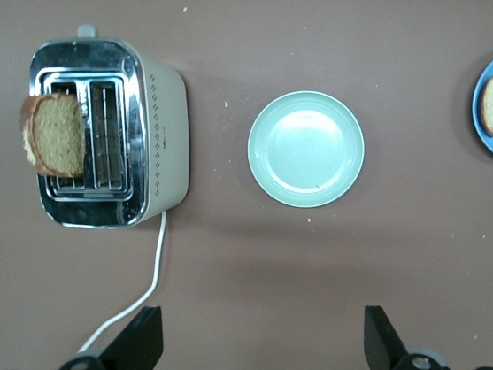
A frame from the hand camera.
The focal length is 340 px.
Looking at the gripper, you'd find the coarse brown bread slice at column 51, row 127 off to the left in this shot.
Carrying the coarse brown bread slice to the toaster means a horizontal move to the right in the frame.
